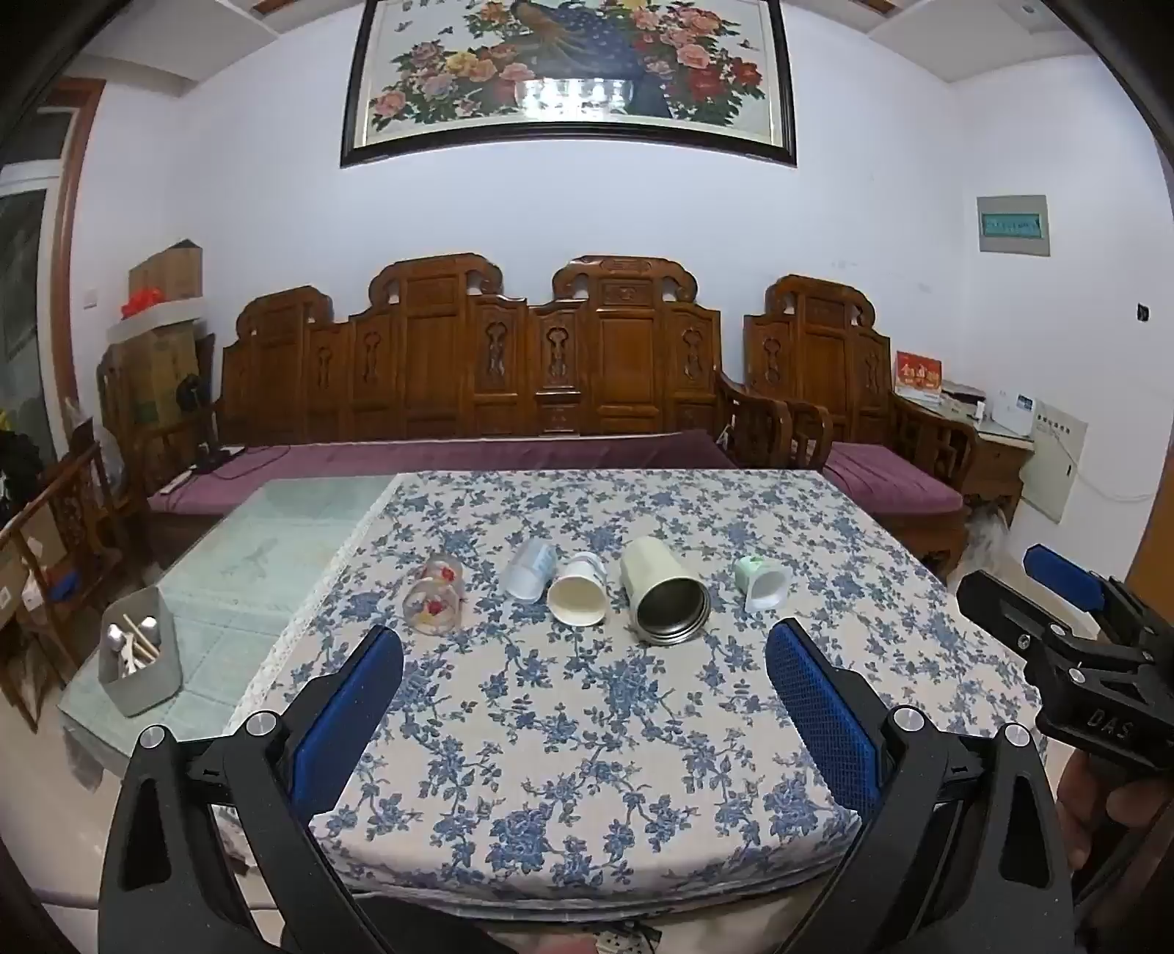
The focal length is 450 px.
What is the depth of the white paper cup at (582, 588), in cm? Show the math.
Real size ≈ 7.0 cm
Edge pixels: (548, 592), (606, 586)
Apparent size = √((606 − 548)² + (592 − 586)²) = 58 px
Depth = focal length × real size / apparent size = 450 × 7.0 / 58 = 54.3 cm
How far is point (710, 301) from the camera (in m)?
1.548
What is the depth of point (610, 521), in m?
0.776
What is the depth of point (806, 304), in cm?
150.7
